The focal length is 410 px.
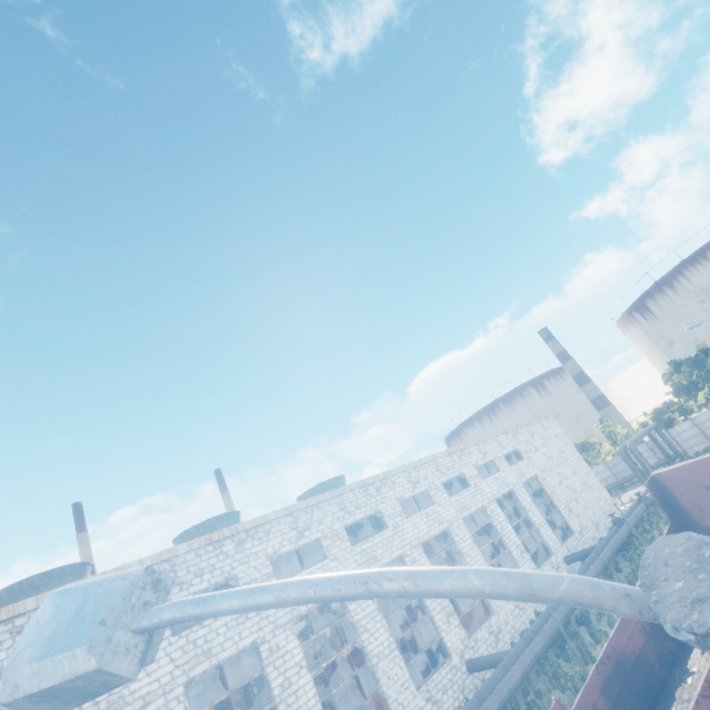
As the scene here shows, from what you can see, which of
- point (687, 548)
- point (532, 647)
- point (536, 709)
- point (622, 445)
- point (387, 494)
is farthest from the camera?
point (622, 445)

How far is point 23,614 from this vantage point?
13.2m

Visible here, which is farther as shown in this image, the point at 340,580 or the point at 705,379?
the point at 705,379

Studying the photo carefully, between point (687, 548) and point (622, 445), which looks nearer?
point (687, 548)

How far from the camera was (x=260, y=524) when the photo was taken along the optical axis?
19.0 meters

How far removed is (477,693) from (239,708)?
20876 mm

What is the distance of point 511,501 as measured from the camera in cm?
3273

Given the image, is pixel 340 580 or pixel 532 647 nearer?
pixel 340 580

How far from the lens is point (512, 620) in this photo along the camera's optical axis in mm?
23996

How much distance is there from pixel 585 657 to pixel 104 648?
72.2ft

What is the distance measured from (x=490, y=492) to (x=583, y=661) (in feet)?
44.5

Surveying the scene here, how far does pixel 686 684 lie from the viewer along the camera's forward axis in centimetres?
888

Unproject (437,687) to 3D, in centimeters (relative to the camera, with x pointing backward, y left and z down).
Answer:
(-1909, -385, 1549)

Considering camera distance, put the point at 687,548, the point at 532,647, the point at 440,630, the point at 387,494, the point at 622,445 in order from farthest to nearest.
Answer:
the point at 622,445, the point at 387,494, the point at 440,630, the point at 532,647, the point at 687,548

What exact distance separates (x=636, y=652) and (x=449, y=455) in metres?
20.6

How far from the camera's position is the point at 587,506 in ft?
120

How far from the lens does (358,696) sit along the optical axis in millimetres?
20085

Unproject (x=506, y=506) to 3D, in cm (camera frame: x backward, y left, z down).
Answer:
(-3799, -1398, 1414)

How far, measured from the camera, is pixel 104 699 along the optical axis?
42.7 feet

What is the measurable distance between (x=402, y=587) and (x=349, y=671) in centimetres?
3696

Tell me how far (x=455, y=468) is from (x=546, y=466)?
12.5m

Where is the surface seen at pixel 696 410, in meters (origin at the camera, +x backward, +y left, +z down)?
(-54.18, -45.08, 7.60)

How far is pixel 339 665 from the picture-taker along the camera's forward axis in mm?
31433
